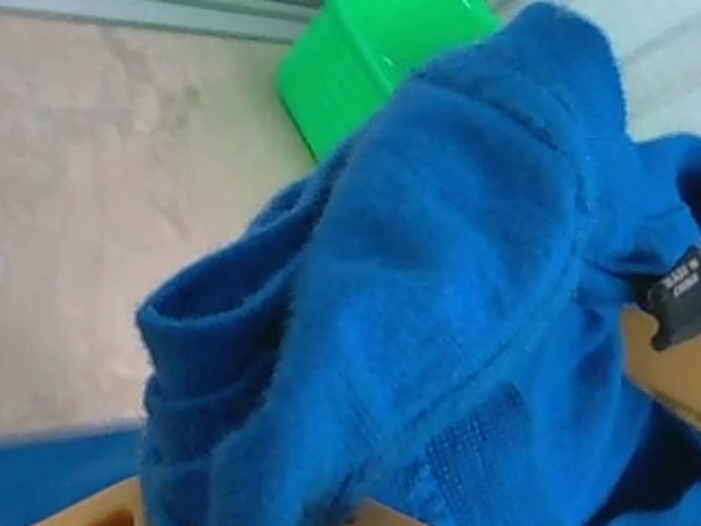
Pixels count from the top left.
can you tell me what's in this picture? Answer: a crumpled blue cloth item, maybe clothing, is seen up close with a bright green container behind it and a pale surface to the left.
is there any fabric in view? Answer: yes, there's a piece of fabric filling much of the view.
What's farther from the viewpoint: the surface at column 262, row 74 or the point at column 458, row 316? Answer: Depth comparison of the surface at column 262, row 74 and the point at column 458, row 316: the farther is the surface at column 262, row 74.
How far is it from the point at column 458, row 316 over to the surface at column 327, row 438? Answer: The Euclidean distance from the point at column 458, row 316 to the surface at column 327, row 438 measures 0.7 inches.
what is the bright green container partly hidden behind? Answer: the blue cloth
